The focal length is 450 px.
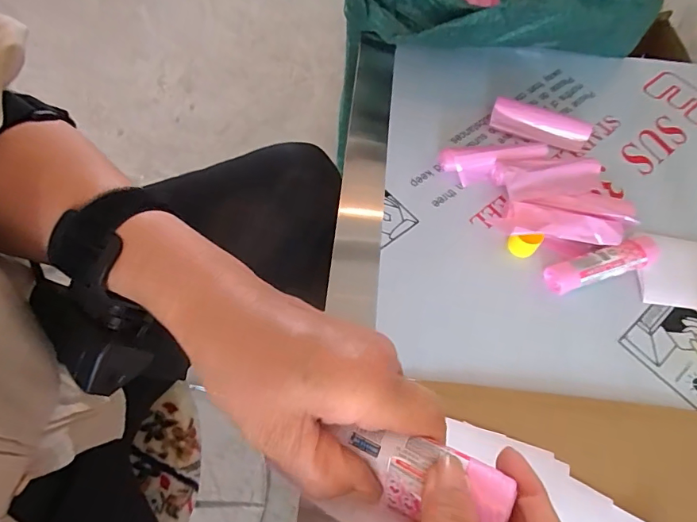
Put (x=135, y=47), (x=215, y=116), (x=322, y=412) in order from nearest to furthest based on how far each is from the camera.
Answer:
(x=322, y=412) < (x=215, y=116) < (x=135, y=47)

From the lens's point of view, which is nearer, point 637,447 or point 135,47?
point 637,447

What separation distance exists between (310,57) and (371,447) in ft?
4.334

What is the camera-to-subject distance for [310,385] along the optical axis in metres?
0.167

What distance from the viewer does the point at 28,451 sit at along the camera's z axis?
21.3 cm

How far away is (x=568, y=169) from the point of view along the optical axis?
1.672 feet

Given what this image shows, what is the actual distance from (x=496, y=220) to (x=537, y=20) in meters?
0.225

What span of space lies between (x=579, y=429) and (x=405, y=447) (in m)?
0.283

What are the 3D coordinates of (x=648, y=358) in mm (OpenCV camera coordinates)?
(290, 95, 434)

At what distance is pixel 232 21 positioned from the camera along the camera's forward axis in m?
1.455

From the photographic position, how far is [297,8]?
153.7cm

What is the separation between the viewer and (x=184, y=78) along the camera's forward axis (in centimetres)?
127.3

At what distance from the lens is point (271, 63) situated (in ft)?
4.330

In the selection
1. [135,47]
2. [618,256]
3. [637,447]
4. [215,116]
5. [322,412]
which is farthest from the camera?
[135,47]

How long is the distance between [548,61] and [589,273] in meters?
0.368

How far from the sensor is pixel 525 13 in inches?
18.92

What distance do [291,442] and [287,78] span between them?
1.215m

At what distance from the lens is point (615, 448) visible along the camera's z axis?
0.388 meters

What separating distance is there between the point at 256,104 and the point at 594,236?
992 millimetres

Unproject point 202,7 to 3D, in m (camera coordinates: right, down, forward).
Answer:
(-0.467, -0.814, 1.440)

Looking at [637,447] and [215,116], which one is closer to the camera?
[637,447]

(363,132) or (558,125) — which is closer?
(558,125)

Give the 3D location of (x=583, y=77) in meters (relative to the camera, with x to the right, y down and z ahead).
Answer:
(0.330, -0.259, 0.632)
